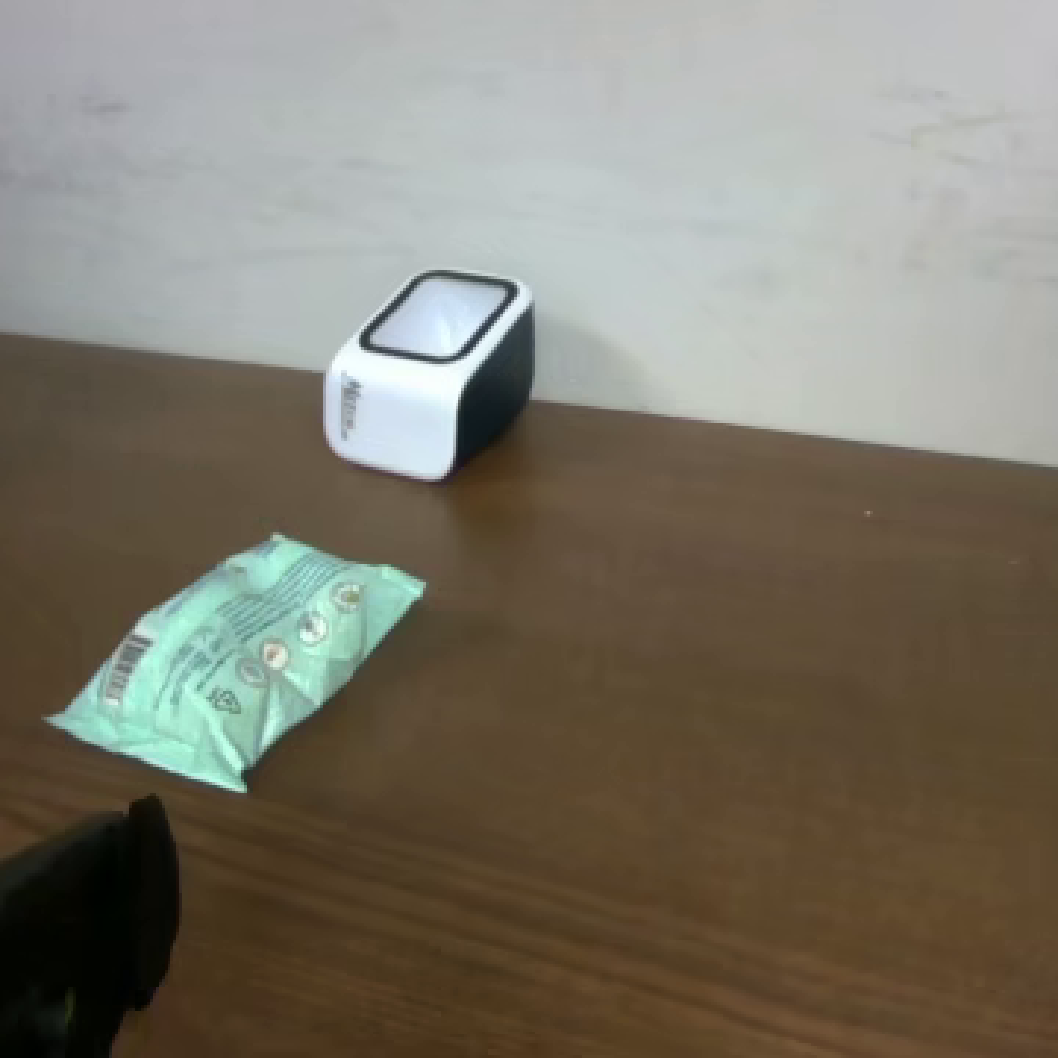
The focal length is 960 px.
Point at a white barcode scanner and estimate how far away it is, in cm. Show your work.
Position in the image: (430, 371)
Endpoints: (353, 459), (525, 286)
Apparent size = √((525 − 353)² + (459 − 286)²) = 244 px
Physical size ≈ 14.5 cm
Distance from the camera = focal length × physical size / apparent size = 960 × 14.5 / 244 = 57.0 cm
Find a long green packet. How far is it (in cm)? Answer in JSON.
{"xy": [239, 656], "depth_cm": 33.6}
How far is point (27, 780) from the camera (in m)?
0.336
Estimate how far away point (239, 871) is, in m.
0.305
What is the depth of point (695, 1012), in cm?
26.8
